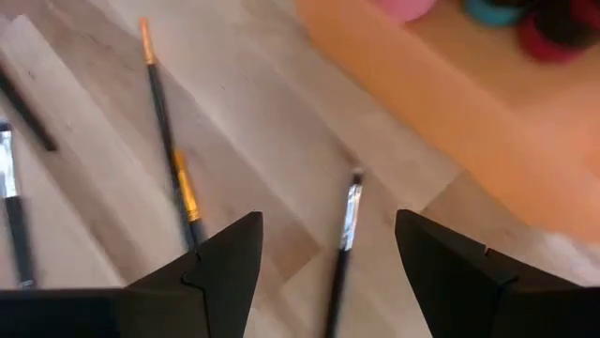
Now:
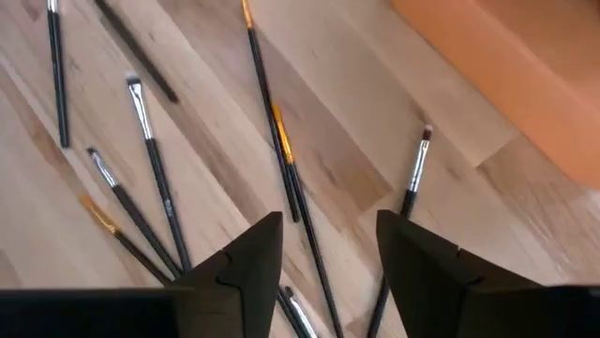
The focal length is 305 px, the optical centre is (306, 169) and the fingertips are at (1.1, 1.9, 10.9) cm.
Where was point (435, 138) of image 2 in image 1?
[368, 182]
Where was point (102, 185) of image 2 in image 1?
out of view
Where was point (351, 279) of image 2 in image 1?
out of view
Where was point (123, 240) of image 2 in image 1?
out of view
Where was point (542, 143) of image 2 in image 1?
[485, 180]
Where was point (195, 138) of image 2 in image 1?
[76, 195]
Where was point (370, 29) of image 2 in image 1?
[287, 64]
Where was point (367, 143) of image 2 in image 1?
[289, 192]
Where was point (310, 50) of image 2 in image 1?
[220, 85]
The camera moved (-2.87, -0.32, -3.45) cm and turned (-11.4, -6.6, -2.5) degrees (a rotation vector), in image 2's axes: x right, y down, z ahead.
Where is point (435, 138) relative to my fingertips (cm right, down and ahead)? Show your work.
Match in image 1: (368, 182)
Lens distortion: small
Corrected for the turn = (368, 182) rotated by (11.4, 6.6, 2.5) degrees = (407, 124)
Disparity in x = 407 - 435 = -28 px
Pixels from centre = 407 - 306 = 101 px
Depth = (focal length * move right - pixels from centre * move ahead) / disparity = (305 * (-2.87) - 101 * (-3.45)) / (-28) = (-875.35 - (-348.45)) / (-28) = -526.9 / (-28) = 18.8 cm
Right of the camera = (x - centre x) * depth / focal length = (435 - 306) * 18.8 / 305 = 8.0 cm
Down from the camera = (y - centre y) * depth / focal length = (138 - 169) * 18.8 / 305 = -1.9 cm
Offset = (right, down, depth) - fingertips = (8.0, -1.9, 18.8) - (1.1, 1.9, 10.9) = (6.9, -3.8, 7.9) cm
Between the fingers? no
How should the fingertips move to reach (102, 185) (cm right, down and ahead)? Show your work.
Match in image 1: out of view, so can't triangulate
Depth by eye ≈ 22.4 cm
Right of the camera = (x - centre x) * depth / focal length = (102 - 306) * 22.4 / 305 = -15.0 cm
Down from the camera = (y - centre y) * depth / focal length = (185 - 169) * 22.4 / 305 = 1.2 cm
Offset = (right, down, depth) - fingertips = (-15.0, 1.2, 22.4) - (1.1, 1.9, 10.9) = (-16.1, -0.7, 11.5) cm
Between the fingers? no
